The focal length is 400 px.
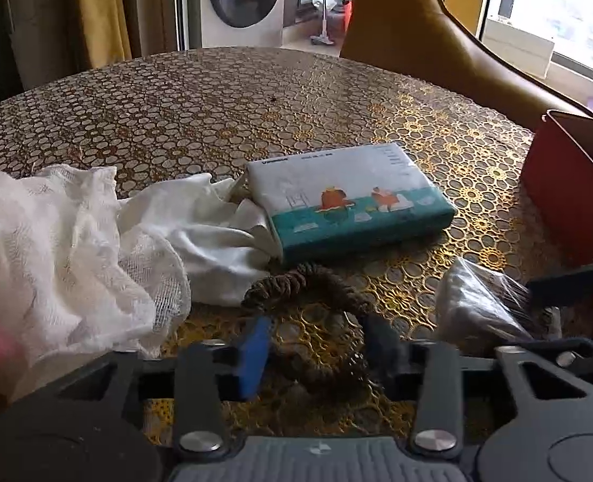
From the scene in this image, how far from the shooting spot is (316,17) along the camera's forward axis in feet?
7.231

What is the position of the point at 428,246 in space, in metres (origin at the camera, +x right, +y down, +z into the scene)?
(0.083, 0.003, 0.243)

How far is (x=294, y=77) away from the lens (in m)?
0.430

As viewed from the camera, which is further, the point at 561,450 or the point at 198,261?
the point at 198,261

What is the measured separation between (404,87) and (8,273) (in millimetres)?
429

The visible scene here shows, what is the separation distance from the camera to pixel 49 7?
1.107 meters

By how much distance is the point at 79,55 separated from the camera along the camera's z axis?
1250 millimetres

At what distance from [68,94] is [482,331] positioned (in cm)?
49.0

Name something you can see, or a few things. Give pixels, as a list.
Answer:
- lace-patterned table (195, 107)

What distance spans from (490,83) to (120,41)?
1.326 m

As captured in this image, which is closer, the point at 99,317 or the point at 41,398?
the point at 41,398

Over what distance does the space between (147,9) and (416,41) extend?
1.130 meters

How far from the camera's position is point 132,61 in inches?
18.84

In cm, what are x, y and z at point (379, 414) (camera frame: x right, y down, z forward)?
(3.6, 7.8, 16.5)

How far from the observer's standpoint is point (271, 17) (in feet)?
5.985

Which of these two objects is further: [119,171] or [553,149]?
[119,171]

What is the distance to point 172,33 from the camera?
1340 millimetres

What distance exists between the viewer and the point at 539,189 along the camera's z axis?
0.274 meters
